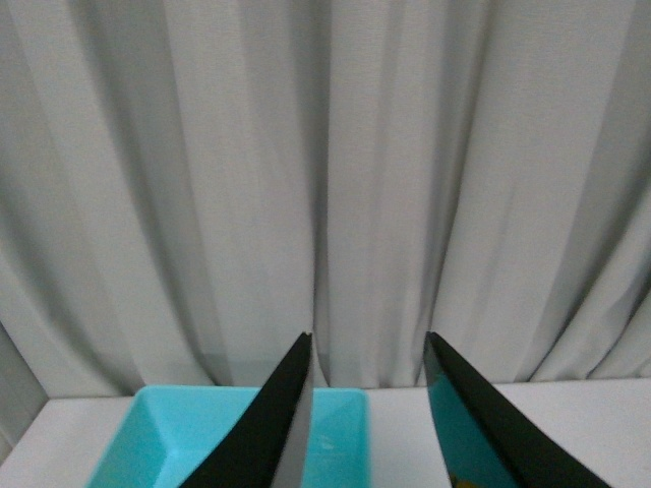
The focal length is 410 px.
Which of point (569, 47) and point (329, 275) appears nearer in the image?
point (569, 47)

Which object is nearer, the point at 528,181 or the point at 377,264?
the point at 528,181

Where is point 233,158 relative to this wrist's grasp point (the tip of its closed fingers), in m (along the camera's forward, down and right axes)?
(0.228, -0.096, -0.083)

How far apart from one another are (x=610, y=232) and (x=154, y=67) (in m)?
0.459

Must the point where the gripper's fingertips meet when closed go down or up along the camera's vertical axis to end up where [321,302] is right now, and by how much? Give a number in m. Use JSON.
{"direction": "down", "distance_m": 0.035}

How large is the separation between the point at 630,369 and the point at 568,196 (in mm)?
313

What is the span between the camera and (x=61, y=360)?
481 mm

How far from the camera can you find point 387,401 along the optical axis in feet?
1.686

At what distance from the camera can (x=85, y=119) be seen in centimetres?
32.0

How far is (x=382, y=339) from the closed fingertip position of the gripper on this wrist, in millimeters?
382

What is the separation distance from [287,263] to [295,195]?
0.233 feet

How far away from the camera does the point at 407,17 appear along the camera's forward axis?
0.285m

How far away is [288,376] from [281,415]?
1.1 centimetres

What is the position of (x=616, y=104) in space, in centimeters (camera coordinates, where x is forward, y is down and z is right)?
(34.0, -12.3, 24.6)

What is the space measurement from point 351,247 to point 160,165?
189mm

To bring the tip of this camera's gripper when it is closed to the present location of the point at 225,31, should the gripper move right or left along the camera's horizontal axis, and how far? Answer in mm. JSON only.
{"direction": "left", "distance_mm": 79}

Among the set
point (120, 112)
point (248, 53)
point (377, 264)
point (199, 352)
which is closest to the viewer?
point (248, 53)

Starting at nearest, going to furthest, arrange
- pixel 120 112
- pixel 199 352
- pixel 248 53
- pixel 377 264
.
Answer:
pixel 248 53 → pixel 120 112 → pixel 377 264 → pixel 199 352

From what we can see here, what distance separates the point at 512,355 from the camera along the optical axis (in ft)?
1.626

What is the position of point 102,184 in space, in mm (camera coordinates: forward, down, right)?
(348, -57, -193)

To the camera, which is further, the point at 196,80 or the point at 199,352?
the point at 199,352

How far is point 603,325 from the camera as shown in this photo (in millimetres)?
473

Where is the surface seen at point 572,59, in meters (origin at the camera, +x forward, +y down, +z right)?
(0.303, -0.144, 0.186)

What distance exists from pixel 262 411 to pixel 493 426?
0.130 ft

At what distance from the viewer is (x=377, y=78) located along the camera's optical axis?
302 mm

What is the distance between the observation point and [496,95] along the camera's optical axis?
31.7cm

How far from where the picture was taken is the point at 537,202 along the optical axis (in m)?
0.365
